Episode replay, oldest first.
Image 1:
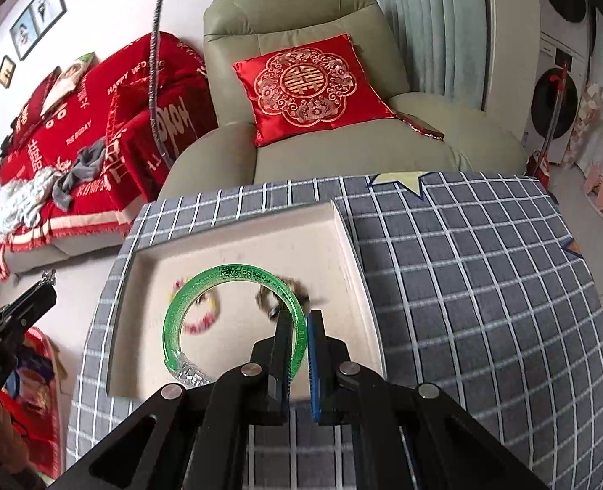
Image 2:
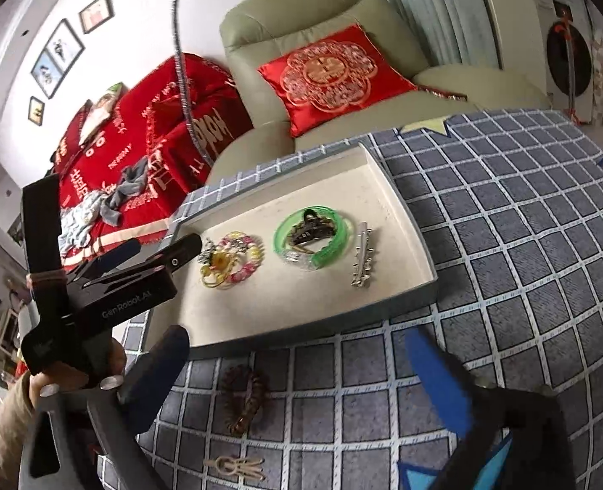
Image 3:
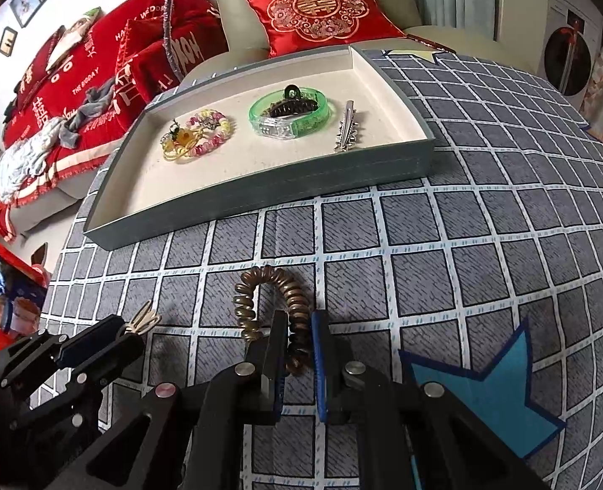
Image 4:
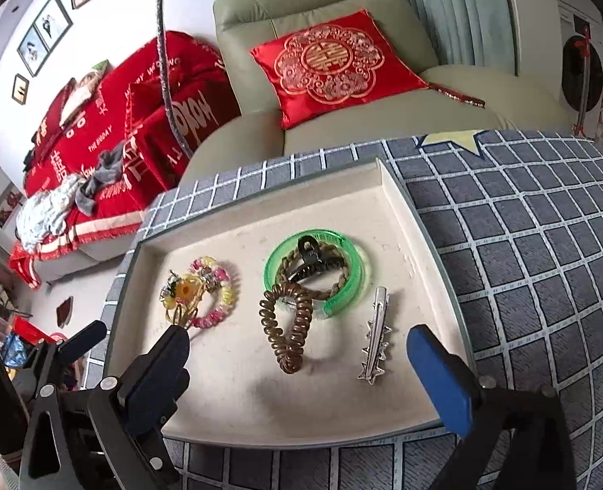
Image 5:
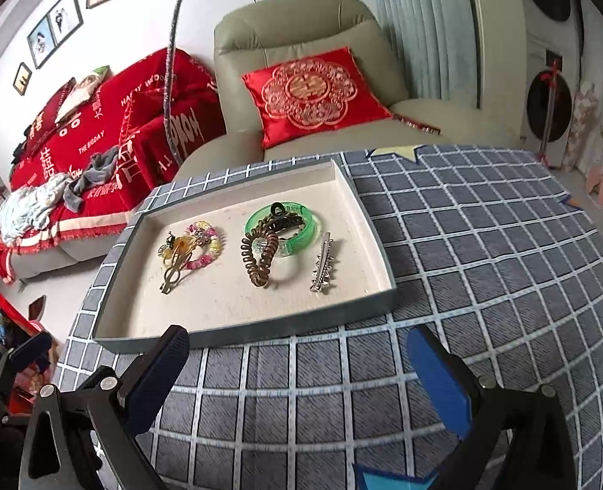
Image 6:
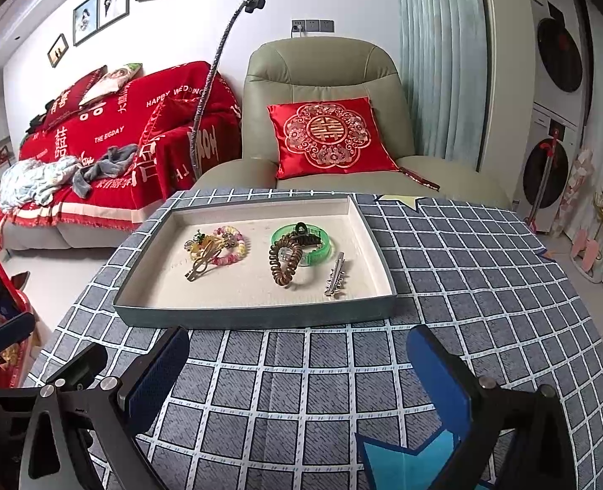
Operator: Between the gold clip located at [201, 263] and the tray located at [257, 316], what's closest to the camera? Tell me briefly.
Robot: The tray is nearer.
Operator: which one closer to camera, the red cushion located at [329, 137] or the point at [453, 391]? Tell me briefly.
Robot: The point at [453, 391].
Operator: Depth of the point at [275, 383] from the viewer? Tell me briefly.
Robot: It's 19.4 cm away.
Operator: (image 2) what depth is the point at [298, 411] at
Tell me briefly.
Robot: It's about 16.6 cm away.
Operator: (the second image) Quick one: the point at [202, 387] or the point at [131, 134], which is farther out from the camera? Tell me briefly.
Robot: The point at [131, 134].
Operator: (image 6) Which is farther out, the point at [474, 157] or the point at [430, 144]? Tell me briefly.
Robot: The point at [430, 144] is more distant.
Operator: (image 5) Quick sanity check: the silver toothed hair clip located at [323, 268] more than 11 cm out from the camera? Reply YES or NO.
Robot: YES
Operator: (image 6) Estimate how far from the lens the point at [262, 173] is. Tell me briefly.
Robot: Around 84.3 cm.
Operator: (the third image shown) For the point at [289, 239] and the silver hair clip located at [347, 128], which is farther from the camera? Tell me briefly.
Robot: My answer is the silver hair clip located at [347, 128].
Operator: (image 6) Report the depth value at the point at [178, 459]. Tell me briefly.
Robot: I'd estimate 13.0 cm.
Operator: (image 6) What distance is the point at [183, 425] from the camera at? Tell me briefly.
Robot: It's 15.6 cm away.
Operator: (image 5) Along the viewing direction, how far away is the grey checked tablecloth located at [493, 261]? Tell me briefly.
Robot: 20.4 cm, roughly.
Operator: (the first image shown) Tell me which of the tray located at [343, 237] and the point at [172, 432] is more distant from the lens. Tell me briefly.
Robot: Looks like the tray located at [343, 237].
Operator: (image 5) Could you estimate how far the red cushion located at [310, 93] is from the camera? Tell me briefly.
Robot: Estimated at 72.7 cm.
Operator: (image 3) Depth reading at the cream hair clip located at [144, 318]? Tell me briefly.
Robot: 14.3 cm from the camera.
